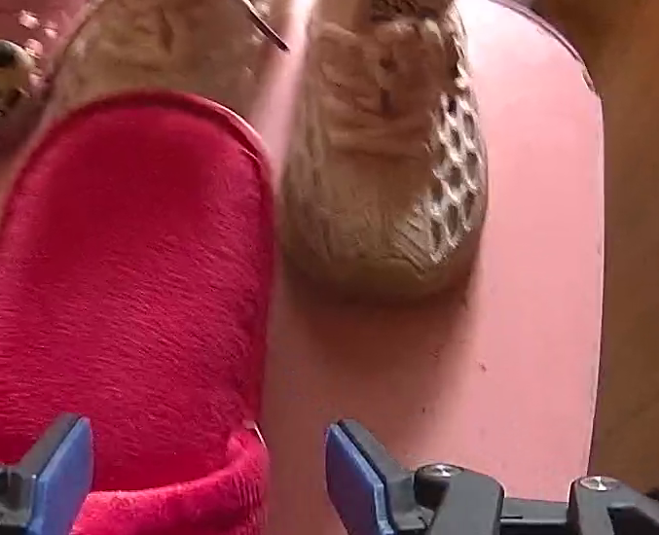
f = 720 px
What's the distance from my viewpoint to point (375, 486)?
Roughly 101 mm.
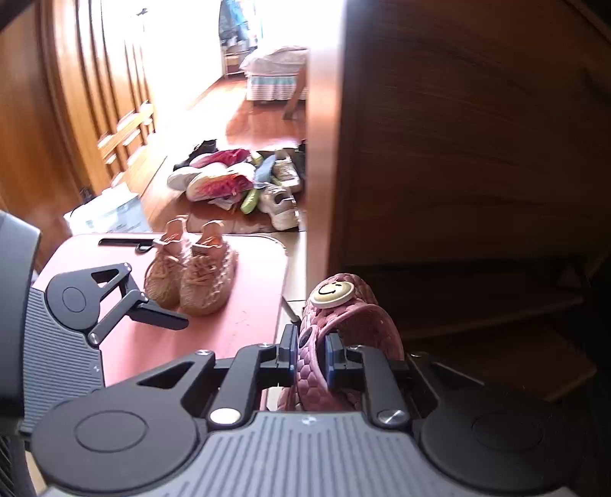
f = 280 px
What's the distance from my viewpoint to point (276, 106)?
Roughly 2114 mm.
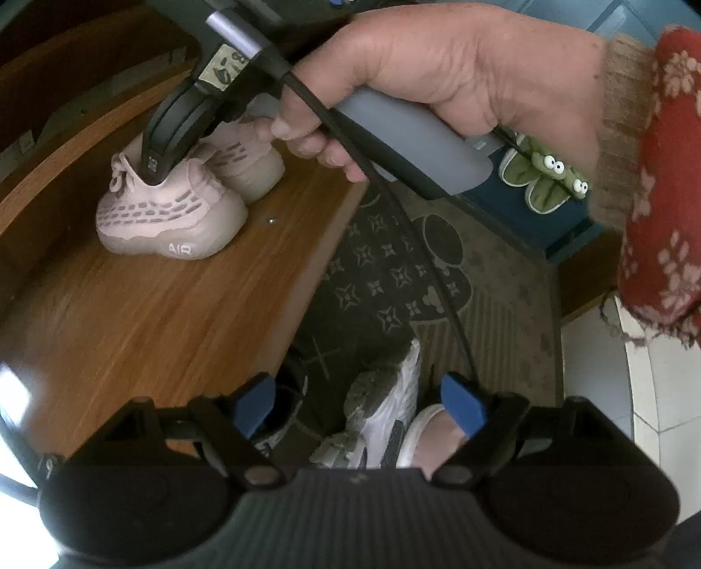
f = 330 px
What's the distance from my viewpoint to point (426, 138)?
Roughly 133 mm.
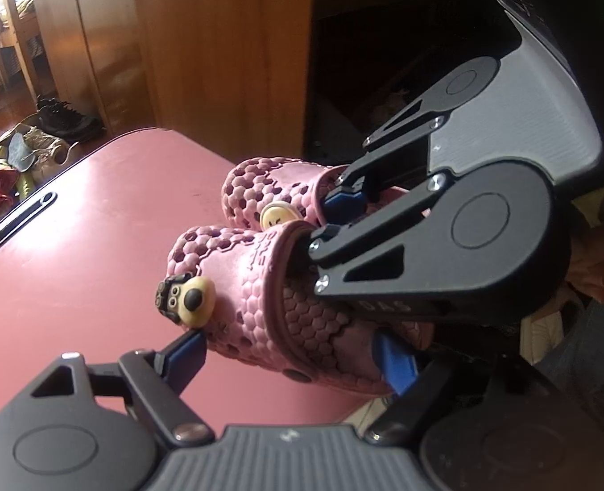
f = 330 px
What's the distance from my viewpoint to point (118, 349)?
Roughly 191 mm.
